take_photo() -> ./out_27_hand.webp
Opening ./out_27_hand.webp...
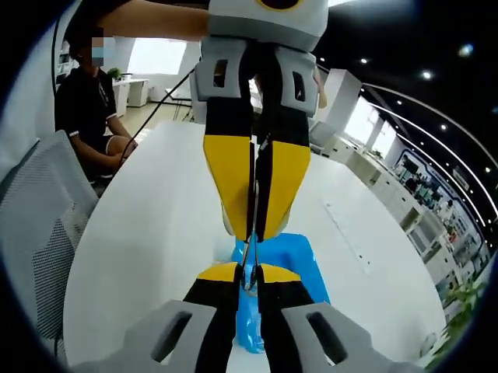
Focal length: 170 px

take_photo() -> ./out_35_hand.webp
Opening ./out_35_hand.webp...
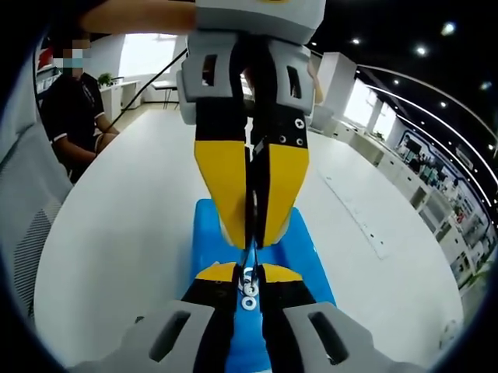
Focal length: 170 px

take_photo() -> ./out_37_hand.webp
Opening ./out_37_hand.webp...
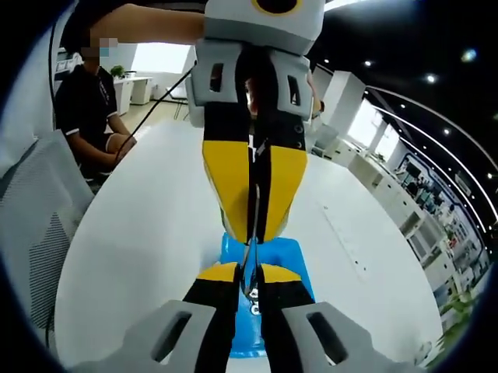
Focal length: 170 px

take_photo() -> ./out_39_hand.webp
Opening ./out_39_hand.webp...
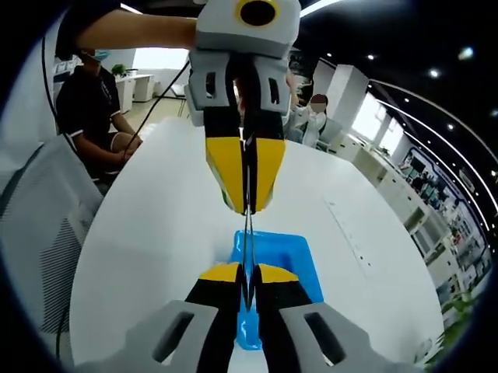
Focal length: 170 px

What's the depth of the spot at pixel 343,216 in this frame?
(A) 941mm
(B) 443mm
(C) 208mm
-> B
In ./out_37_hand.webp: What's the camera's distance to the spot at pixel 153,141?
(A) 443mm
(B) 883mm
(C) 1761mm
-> A
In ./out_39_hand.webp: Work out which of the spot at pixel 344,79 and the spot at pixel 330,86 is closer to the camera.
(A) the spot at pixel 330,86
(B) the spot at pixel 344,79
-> B
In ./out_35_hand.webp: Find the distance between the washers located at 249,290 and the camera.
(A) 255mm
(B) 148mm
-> B
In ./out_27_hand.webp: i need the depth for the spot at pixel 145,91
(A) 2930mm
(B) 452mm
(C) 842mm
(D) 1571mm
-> A
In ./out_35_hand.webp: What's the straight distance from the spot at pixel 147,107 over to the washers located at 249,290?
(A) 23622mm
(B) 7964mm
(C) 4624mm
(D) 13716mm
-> C
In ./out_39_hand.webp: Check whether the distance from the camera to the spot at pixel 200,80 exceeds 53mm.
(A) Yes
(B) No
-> A
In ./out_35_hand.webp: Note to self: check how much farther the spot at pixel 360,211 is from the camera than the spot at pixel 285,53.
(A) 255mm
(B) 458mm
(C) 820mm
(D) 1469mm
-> A
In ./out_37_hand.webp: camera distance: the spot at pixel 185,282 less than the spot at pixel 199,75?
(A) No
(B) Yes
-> A
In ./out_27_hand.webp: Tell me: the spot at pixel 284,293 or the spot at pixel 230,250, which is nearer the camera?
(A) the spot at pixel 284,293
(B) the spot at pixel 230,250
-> A
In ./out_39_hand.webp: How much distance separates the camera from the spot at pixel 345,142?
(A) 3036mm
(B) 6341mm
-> A
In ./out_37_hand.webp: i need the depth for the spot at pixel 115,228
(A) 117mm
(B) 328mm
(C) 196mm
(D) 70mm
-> C
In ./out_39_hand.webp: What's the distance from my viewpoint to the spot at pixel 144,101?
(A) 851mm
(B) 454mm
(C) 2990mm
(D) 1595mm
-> C
